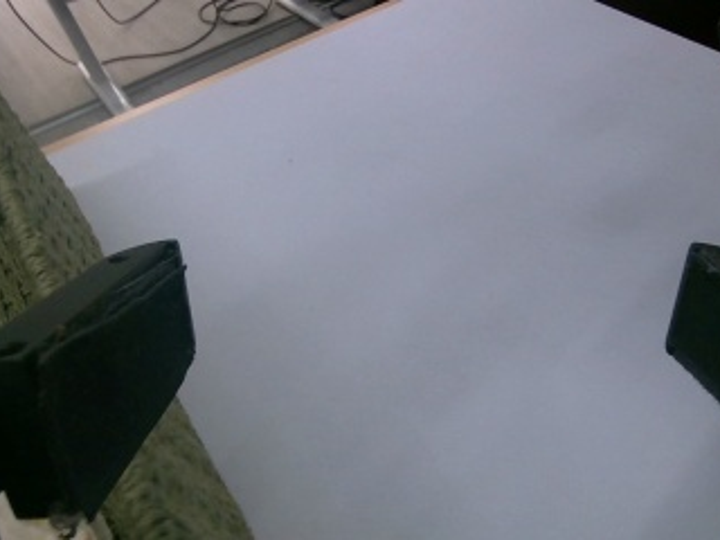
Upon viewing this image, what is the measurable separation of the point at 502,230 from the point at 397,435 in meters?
0.143

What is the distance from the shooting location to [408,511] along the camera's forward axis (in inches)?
8.24

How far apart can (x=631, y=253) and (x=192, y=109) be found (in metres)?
0.340

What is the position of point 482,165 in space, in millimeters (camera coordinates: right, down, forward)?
(86, -73, 335)

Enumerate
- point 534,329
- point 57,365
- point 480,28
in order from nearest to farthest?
1. point 57,365
2. point 534,329
3. point 480,28

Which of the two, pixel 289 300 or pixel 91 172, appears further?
pixel 91 172

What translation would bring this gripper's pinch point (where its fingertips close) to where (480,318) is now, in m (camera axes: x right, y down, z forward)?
(0.047, 0.020, 0.151)

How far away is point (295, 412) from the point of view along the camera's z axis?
0.240 metres

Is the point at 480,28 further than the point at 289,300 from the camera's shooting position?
Yes

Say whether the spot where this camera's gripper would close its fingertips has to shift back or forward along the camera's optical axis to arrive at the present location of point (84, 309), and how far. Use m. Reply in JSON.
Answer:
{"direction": "back", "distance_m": 0.044}

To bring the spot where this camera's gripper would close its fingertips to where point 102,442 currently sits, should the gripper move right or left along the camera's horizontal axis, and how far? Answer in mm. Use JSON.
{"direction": "left", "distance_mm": 53}

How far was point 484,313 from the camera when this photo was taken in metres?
0.264

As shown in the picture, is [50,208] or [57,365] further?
[50,208]

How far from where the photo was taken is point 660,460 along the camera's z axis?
0.689 feet

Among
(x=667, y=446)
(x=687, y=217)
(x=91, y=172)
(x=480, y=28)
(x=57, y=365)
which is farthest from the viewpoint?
(x=480, y=28)

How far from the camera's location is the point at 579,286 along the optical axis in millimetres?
269

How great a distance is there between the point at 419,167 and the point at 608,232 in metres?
0.131

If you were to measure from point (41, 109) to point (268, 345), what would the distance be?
1.659 metres

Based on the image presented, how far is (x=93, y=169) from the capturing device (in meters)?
0.360

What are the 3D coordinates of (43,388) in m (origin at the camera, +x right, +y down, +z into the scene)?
(-0.036, 0.014, 0.058)

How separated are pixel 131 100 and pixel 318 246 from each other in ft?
4.870

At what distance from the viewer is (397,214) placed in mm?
313

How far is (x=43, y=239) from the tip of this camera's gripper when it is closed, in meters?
0.131

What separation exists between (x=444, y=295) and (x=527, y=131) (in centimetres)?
16.2

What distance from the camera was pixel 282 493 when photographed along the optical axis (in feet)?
0.716

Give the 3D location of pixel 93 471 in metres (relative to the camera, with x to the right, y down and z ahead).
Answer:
(-0.034, 0.026, 0.066)

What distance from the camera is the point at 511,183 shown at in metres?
0.322
